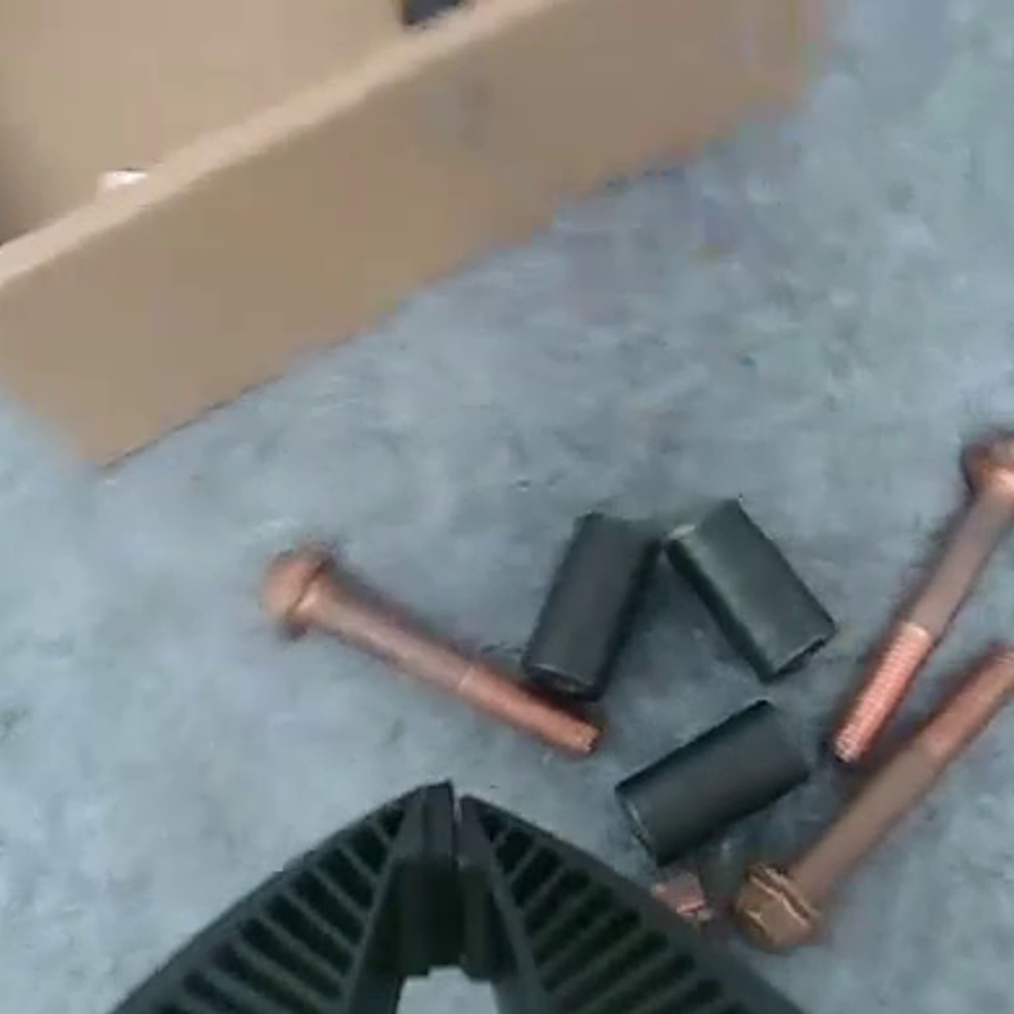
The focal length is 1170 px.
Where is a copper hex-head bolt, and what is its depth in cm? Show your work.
Pixel: (781, 901)
Edges: (749, 939), (998, 646)
Size in the image = √((998 - 749)² + (939 - 646)²) = 385 px
Physical size ≈ 7.6 cm
Depth = focal length × physical size / size in the image = 1170 × 7.6 / 385 = 23.1 cm
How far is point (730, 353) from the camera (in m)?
0.260
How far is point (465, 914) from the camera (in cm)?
11.8
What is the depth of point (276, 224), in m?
0.223
